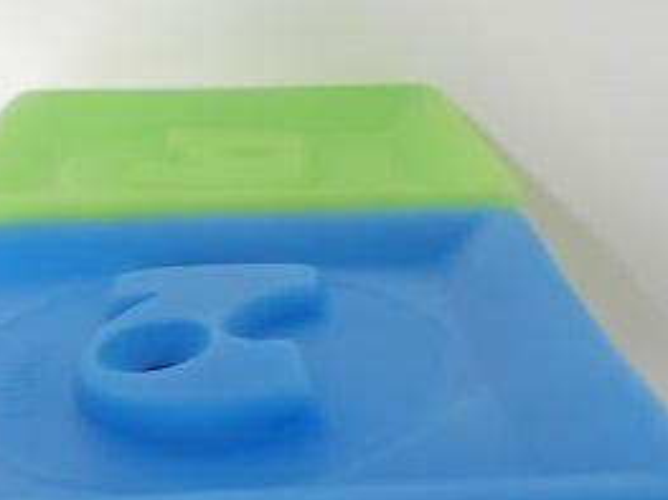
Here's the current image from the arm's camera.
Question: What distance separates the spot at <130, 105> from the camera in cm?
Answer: 16 cm

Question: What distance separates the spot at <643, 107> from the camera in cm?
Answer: 17 cm

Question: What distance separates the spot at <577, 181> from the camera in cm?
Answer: 17 cm

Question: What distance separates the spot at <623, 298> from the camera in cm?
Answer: 18 cm

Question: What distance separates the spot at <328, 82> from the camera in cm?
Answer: 17 cm

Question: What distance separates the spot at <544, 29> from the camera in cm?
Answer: 17 cm

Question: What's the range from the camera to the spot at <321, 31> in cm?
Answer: 16 cm

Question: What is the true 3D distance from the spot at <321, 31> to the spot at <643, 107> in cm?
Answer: 4 cm

